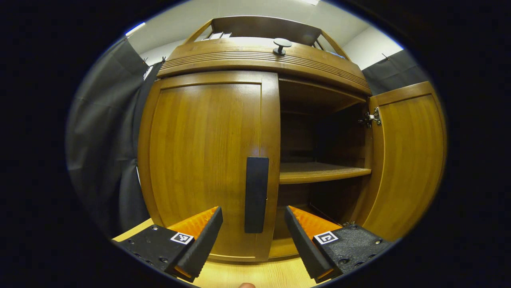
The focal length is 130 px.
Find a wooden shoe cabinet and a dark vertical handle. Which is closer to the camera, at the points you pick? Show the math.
Wooden shoe cabinet: at (263, 60), depth ≈ 20.1 cm
Dark vertical handle: at (256, 194), depth ≈ 17.1 cm
Compare the depths: 17.1 < 20.1
Closer: dark vertical handle
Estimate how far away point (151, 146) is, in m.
0.18
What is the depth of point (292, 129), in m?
0.54
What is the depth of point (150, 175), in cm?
17.9
